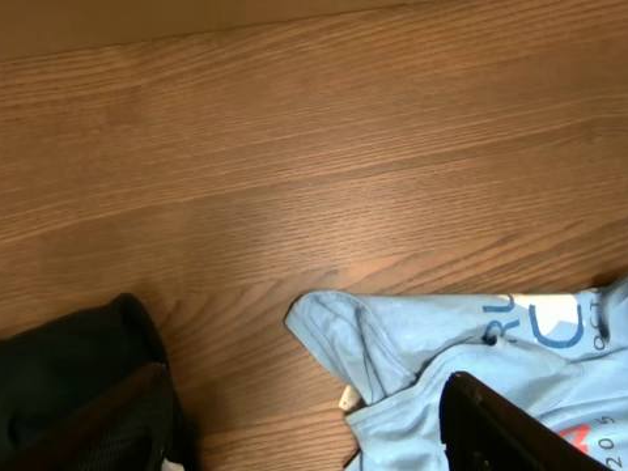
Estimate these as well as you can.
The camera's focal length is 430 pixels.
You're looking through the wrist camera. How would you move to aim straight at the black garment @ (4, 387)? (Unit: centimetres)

19.2 cm left, then 13.0 cm down

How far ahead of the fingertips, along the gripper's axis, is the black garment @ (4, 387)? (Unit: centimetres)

~12.4 cm

